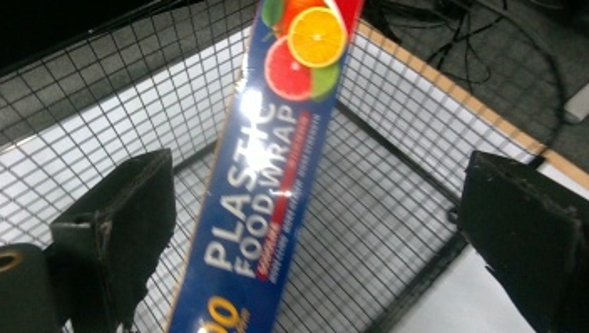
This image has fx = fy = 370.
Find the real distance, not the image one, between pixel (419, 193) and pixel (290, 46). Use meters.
0.202
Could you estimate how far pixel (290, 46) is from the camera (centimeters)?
17.7
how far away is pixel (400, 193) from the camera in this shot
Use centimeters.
32.4
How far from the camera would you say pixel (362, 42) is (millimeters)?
427
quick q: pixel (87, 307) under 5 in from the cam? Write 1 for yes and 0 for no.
1
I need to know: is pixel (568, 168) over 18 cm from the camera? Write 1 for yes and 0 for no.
1
